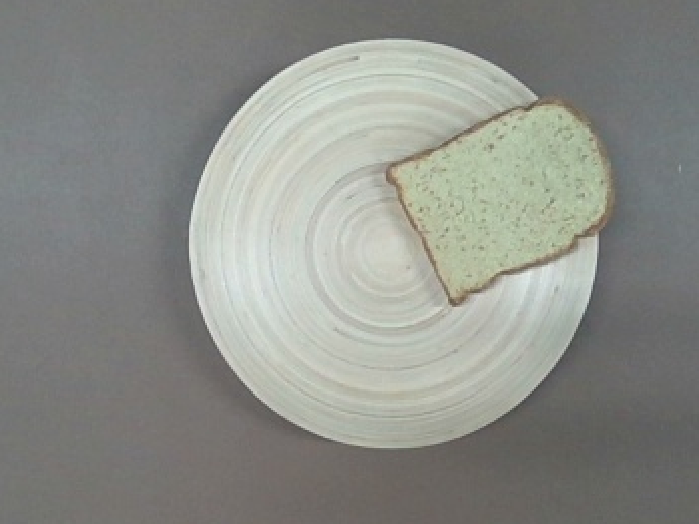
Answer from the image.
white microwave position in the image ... can't see any white microwave
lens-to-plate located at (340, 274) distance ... 24 inches
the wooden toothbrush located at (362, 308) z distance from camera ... no wooden toothbrush in view
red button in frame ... no
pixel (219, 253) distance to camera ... 23 inches
